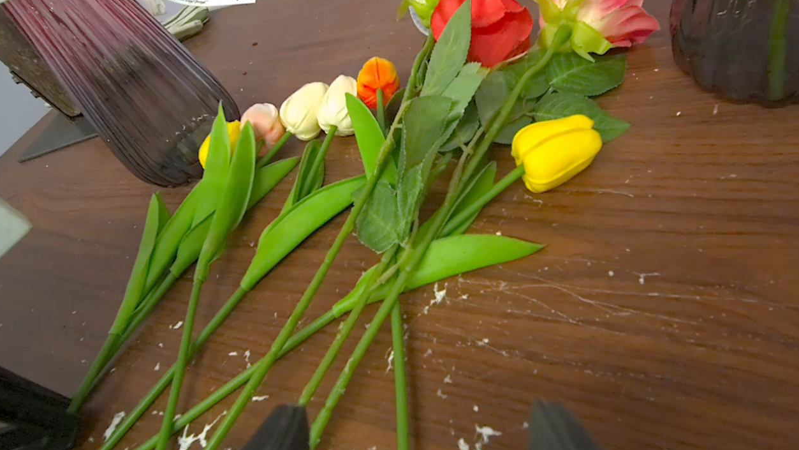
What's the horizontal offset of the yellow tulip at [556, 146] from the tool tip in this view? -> 3.2 inches to the right
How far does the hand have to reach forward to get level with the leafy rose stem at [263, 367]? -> 4.0 inches
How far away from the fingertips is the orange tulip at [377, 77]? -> 10.3 inches
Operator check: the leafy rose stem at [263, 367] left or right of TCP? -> left
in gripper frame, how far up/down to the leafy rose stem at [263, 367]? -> 3.8 inches down
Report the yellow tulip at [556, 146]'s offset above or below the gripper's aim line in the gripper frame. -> 0.2 inches up
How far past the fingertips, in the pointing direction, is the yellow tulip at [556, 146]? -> 5.7 inches
